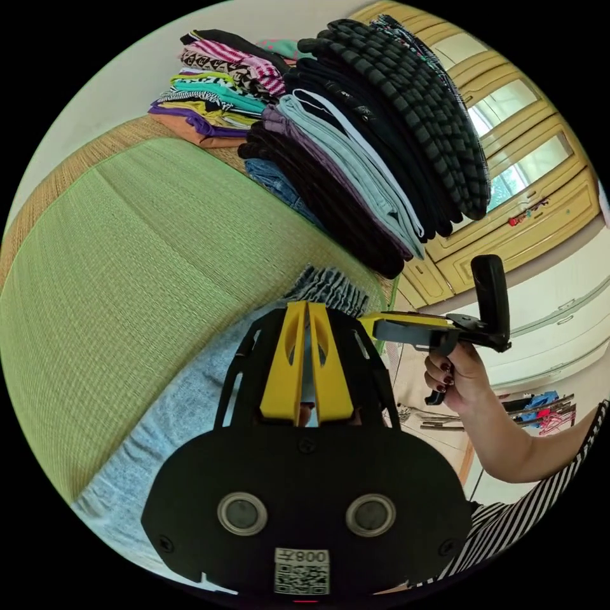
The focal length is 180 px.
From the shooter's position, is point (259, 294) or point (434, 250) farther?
point (434, 250)

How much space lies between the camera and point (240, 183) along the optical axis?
0.286m

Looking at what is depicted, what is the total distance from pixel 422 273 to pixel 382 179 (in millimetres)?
1286

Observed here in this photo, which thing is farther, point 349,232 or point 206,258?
point 349,232

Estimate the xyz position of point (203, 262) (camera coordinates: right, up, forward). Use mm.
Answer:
(-143, 65, 211)

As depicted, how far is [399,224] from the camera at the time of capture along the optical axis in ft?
0.980

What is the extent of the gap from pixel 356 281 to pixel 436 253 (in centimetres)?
118.8

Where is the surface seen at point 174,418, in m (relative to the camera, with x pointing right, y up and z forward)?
(-0.134, -0.107, 0.128)

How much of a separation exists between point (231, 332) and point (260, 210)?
0.227m

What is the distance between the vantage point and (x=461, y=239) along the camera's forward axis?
89.5 cm

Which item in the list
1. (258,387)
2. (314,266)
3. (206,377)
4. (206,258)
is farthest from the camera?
(314,266)

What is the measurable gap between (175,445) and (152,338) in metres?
0.119

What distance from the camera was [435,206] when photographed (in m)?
0.231

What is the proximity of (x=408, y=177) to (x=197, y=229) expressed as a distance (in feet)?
1.122

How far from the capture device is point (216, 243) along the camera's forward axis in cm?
23.0

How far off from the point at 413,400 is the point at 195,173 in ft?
5.644

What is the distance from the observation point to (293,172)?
10.33 inches

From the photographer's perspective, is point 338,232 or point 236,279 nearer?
point 236,279

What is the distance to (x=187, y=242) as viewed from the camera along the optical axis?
0.206 metres

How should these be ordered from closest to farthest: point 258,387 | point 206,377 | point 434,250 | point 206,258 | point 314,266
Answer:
point 258,387 → point 206,377 → point 206,258 → point 314,266 → point 434,250

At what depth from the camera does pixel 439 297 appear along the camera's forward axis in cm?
128.6

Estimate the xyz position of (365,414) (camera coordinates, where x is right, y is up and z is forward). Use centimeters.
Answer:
(2.2, -4.0, 6.0)

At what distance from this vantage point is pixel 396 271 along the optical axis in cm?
32.9
